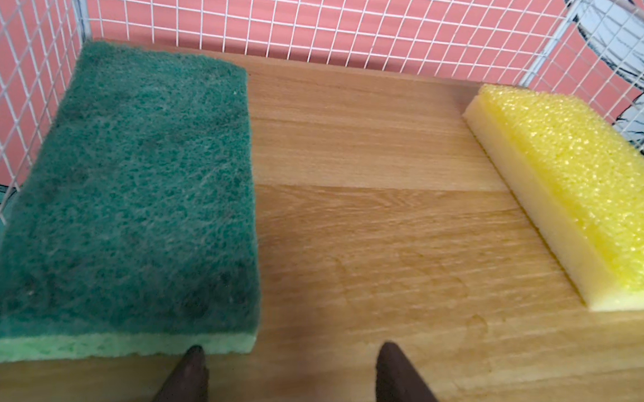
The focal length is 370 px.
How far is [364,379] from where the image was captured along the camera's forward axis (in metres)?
0.120

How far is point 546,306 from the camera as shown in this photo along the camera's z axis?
0.157 metres

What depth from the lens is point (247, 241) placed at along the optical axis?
11.4 centimetres

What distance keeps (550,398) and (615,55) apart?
488 millimetres

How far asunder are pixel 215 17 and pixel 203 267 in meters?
0.280

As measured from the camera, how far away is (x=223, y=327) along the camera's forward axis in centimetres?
9.9

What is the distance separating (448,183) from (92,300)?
0.154m

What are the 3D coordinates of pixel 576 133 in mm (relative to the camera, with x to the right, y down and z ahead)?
(130, -34, 203)

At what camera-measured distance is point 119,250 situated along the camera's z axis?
10.0 centimetres

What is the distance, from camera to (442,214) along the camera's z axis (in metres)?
0.172

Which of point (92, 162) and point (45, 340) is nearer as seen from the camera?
point (45, 340)

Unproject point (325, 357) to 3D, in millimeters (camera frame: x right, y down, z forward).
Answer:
(0, 43, 120)

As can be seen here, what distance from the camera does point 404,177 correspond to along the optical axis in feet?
0.594

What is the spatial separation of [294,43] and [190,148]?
0.260 meters

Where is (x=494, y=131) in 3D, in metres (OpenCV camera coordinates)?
(0.090, -0.036, 0.205)

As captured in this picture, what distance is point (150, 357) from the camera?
10.5 centimetres

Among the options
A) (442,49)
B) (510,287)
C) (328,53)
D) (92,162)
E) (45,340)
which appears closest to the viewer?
(45,340)

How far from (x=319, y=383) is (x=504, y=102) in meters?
0.167

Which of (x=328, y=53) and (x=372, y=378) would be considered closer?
(x=372, y=378)

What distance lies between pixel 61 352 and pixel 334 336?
76mm

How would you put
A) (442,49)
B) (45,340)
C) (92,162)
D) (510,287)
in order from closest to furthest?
1. (45,340)
2. (92,162)
3. (510,287)
4. (442,49)

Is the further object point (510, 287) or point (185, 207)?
point (510, 287)

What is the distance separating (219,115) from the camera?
0.466 feet
